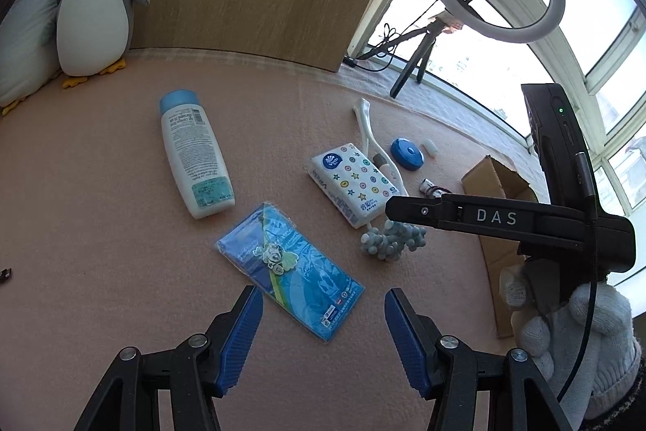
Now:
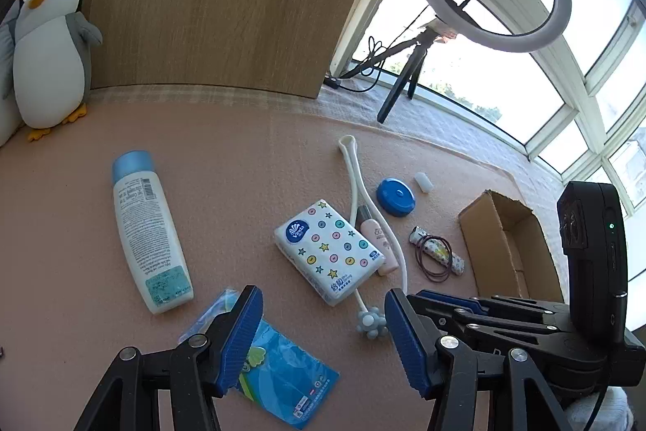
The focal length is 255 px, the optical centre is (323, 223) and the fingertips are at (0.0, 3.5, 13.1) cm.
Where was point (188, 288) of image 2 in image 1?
[231, 196]
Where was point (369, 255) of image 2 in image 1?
[389, 189]
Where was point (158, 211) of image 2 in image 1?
[206, 133]
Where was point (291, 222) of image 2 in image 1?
[326, 154]
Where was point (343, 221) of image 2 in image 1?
[368, 161]
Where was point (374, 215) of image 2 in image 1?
[389, 162]
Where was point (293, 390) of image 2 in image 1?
[322, 297]
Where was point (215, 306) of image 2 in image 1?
[252, 218]
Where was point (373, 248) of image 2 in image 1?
[392, 185]
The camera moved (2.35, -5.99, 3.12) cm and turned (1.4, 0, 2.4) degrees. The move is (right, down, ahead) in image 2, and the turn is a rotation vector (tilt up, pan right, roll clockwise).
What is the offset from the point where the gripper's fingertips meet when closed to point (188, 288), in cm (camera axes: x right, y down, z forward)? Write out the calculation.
Same point in image 1: (231, 196)
Lens distortion: too large to triangulate
Estimated depth ≈ 15.8 cm
Right of the camera ≈ -9.6 cm
Down from the camera ≈ 4.6 cm
From the fingertips = (right, down, depth) - fingertips = (-9.6, 4.6, 15.8) - (0.0, 3.5, 13.1) = (-9.6, 1.1, 2.7) cm
Between the fingers? no
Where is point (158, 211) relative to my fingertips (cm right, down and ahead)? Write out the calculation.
Same point in image 1: (206, 133)
Lens distortion: too large to triangulate
Estimated depth ≈ 16.9 cm
Right of the camera ≈ -13.0 cm
Down from the camera ≈ -1.0 cm
From the fingertips = (right, down, depth) - fingertips = (-13.0, -1.0, 16.9) - (0.0, 3.5, 13.1) = (-13.0, -4.5, 3.8) cm
Between the fingers? no
